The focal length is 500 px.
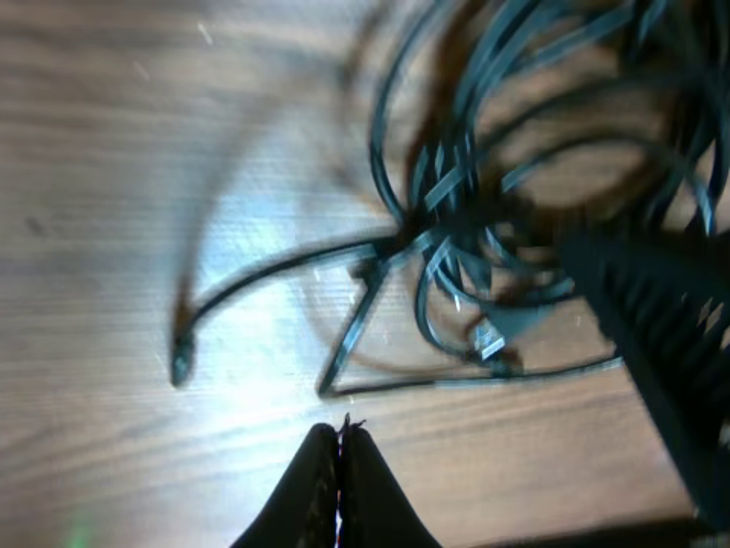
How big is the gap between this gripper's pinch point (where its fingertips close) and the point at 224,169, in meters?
0.093

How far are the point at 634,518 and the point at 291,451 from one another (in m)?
0.333

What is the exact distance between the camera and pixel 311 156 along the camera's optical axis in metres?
0.152

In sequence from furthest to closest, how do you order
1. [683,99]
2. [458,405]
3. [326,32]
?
[458,405] → [683,99] → [326,32]

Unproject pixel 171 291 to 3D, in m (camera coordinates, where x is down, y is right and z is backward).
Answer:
(0.006, -0.069, -0.173)

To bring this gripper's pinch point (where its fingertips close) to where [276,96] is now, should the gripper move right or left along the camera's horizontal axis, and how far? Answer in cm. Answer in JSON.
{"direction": "left", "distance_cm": 2.0}

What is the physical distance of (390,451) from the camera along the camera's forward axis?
27.4cm

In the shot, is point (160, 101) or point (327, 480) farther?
point (160, 101)

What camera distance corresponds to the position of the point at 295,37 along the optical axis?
130 mm

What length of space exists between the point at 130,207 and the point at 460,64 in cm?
10.8

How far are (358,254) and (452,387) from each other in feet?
0.334

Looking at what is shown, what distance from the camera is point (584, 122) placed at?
16.6 centimetres

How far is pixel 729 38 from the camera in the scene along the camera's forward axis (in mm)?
156

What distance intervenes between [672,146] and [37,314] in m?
0.232

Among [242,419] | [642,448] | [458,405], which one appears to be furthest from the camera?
[642,448]

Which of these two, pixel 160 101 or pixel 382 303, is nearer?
pixel 160 101

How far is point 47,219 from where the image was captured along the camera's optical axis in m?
0.146

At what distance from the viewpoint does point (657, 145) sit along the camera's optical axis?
17.5 centimetres

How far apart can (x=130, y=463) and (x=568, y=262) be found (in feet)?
0.701

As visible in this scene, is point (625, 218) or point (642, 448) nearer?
point (625, 218)

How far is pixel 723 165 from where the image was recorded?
0.179m

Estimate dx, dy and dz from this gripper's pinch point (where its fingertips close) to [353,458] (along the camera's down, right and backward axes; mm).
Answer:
(-5, 3, 18)

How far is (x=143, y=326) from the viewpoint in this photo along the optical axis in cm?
18.1

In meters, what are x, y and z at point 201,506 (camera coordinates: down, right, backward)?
(0.129, -0.091, -0.270)

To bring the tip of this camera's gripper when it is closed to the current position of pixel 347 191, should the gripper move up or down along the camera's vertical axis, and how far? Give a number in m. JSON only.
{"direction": "up", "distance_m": 0.061}

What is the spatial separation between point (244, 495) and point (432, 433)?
0.362 feet

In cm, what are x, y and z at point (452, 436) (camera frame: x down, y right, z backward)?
(9.0, 4.8, -27.6)
